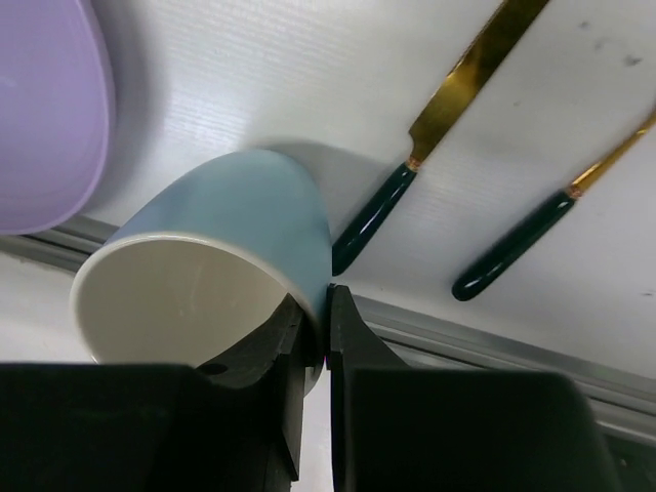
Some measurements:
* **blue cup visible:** Yep.
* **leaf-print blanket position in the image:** Not in this picture.
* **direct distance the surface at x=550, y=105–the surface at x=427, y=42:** 2.5 inches.
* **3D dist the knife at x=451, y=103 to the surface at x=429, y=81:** 0.6 inches.
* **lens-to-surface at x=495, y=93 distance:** 7.2 inches.
